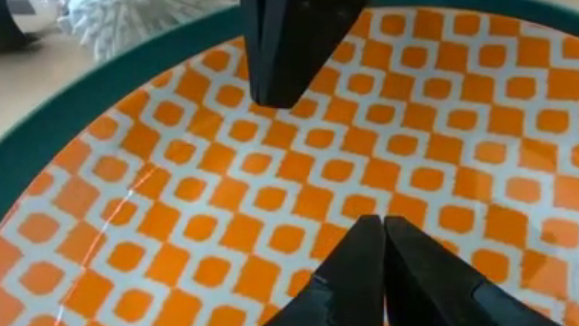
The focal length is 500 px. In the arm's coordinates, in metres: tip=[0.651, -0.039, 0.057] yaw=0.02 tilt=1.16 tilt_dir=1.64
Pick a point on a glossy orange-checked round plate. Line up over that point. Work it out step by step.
Glossy orange-checked round plate: at (534, 175)
Going straight down, the gripper lands at: (391, 311)
Offset right in the picture ≈ 0.050 m
Offset up in the picture ≈ 0.044 m
Picture right, in the arm's axes = (cos(yaw), sin(yaw)) = (cos(0.02), sin(0.02)) = (1.000, 0.020)
Picture up, in the arm's axes = (-sin(yaw), cos(yaw)) = (-0.020, 1.000)
Move = offset right × picture right + offset up × picture up = 0.050 × (1.000, 0.020) + 0.044 × (-0.020, 1.000) = (0.049, 0.045) m
Goal = tip + move = (0.651, -0.039) + (0.049, 0.045) = (0.700, 0.006) m
Length of the move = √(0.049² + 0.045²) = 0.067 m
Lined up to begin with (within 0.02 m)? 0.067 ≥ 0.02, so no
